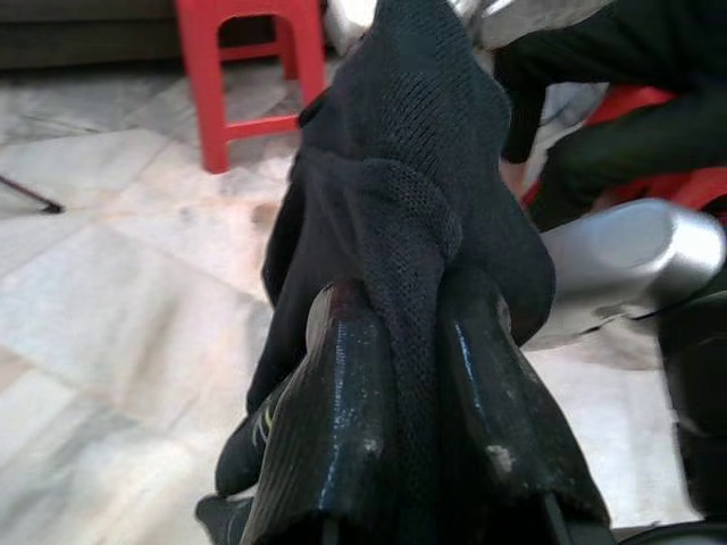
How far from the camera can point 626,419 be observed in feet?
3.154

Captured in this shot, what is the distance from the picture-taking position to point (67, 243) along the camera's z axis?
1.014 m

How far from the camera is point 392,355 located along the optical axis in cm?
6.7

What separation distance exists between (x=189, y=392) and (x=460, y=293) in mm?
908

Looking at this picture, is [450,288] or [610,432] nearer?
[450,288]

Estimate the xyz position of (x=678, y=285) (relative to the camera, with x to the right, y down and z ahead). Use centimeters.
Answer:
(21.4, 0.9, 31.4)

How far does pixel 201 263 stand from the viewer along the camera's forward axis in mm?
1024

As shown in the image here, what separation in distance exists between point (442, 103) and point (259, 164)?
117.9cm

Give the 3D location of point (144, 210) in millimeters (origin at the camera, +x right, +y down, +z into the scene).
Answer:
(-528, -146, 1080)

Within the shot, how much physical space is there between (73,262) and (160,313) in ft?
0.784

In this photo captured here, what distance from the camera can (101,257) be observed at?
3.296 ft

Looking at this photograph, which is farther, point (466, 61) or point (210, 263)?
point (210, 263)

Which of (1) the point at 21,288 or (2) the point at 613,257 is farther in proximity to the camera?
(1) the point at 21,288

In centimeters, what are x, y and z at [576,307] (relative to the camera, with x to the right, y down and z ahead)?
(16.5, 2.7, 36.2)

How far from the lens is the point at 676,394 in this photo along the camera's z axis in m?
0.298

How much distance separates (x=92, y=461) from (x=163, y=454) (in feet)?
0.390

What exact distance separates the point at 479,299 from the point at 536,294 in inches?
2.45

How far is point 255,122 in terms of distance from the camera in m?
1.111

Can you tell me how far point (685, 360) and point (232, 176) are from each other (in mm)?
1072

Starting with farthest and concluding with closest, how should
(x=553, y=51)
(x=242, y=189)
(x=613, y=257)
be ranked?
(x=242, y=189) → (x=553, y=51) → (x=613, y=257)

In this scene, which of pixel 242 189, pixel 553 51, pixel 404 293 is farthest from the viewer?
pixel 242 189

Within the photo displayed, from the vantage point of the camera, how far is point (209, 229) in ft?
3.517

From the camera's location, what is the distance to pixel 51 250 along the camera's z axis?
1002 mm
